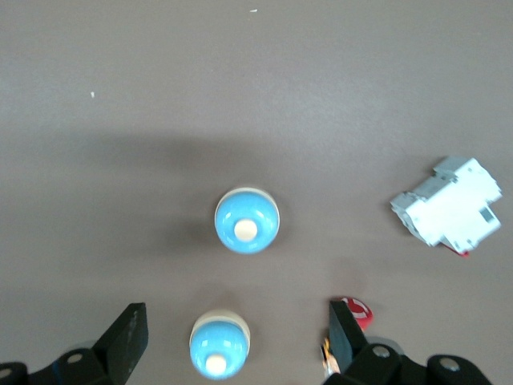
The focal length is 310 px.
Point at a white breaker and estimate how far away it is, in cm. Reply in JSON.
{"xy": [448, 201], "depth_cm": 26.6}
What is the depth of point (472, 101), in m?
0.283
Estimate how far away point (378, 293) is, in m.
0.320
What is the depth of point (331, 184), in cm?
30.0
